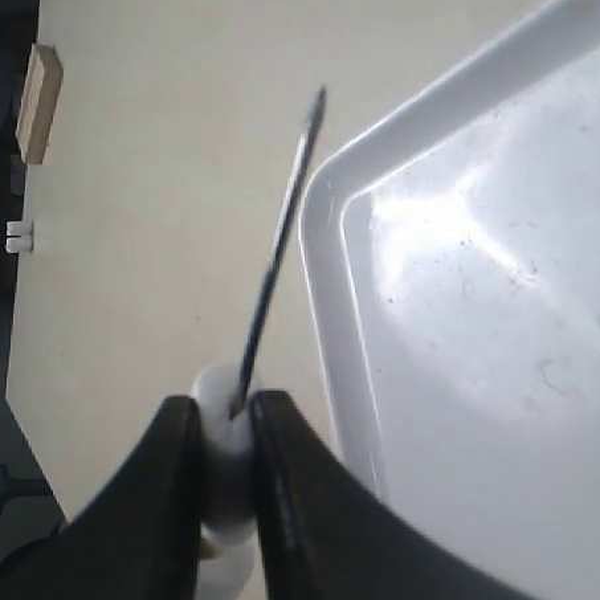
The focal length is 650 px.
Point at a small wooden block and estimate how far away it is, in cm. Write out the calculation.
Position in the image: (44, 77)
Edges: (27, 163), (49, 47)
Span in the image = sqrt((49 - 27)^2 + (163 - 47)^2) = 118 px
Physical span: about 12.4 cm
Depth = focal length * physical span / span in the image = 650 * 12.4 / 118 = 68.3 cm
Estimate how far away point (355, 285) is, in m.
0.266
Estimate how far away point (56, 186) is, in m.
0.674
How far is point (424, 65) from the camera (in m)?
0.240
